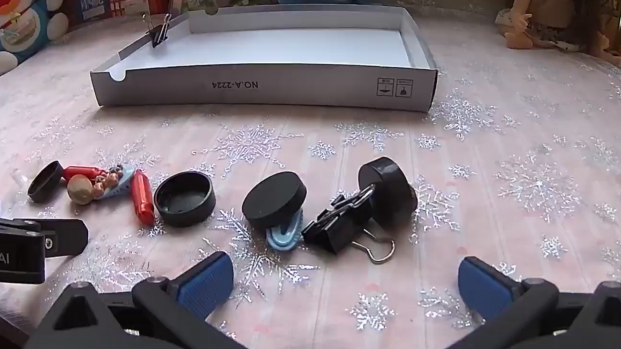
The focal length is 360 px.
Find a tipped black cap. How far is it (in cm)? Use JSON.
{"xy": [389, 193], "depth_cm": 16.3}
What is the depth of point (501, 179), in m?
0.21
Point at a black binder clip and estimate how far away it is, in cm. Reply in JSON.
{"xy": [336, 226], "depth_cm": 16.0}
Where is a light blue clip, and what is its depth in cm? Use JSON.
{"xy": [284, 236], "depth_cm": 16.1}
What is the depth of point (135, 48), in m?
0.32
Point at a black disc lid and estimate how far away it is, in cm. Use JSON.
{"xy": [274, 200], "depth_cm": 16.5}
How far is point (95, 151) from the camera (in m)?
0.22
